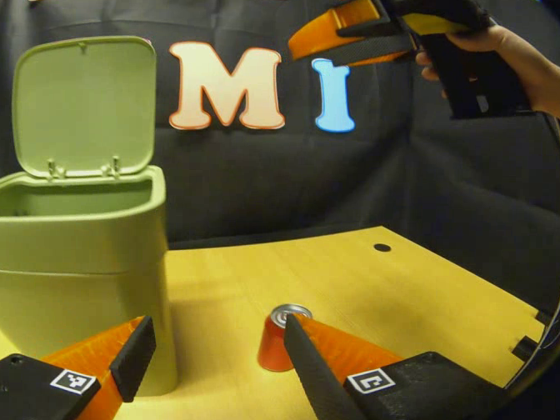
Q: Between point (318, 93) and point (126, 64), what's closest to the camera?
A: point (126, 64)
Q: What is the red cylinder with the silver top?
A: A drink can
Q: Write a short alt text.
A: Gripper fingers near items on a tabletop, with a second hand-held gripper raised at the upper right.
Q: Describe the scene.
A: A green bin with its lid open and a red can stand on a yellow wooden table in front of a dark cloth backdrop with cut-out letters on it. Black and orange gripper fingers reach in from the bottom edge. At the upper right, a hand holds another black and orange gripper device.
